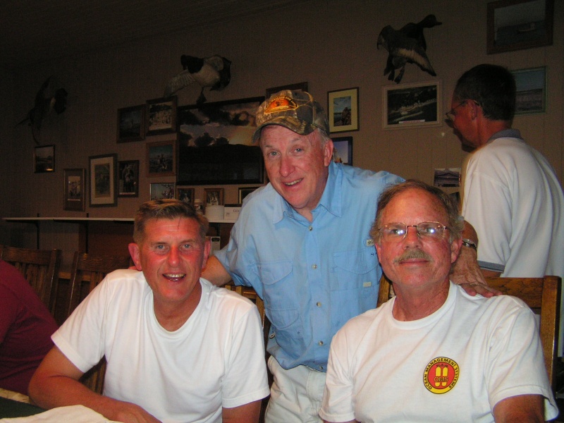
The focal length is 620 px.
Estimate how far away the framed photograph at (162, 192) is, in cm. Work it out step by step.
Edges: (149, 191), (174, 190)
Actual size ≈ 19.1 cm
Size in pixels = √((174 − 149)² + (191 − 190)²) = 25 px
Depth = focal length × actual size / size in pixels = 620 × 19.1 / 25 = 473.7 cm
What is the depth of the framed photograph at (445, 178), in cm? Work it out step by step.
Edges: (433, 177), (460, 177)
Actual size ≈ 14.8 cm
Size in pixels = 460 − 433 = 27 px
Depth = focal length × actual size / size in pixels = 620 × 14.8 / 27 = 339.9 cm
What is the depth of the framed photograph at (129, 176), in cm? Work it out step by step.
Edges: (128, 160), (128, 197)
Actual size ≈ 29.0 cm
Size in pixels = 197 − 160 = 37 px
Depth = focal length × actual size / size in pixels = 620 × 29.0 / 37 = 485.9 cm
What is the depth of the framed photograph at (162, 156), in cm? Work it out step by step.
Edges: (161, 141), (161, 176)
Actual size ≈ 26.8 cm
Size in pixels = 176 − 141 = 35 px
Depth = focal length × actual size / size in pixels = 620 × 26.8 / 35 = 474.7 cm
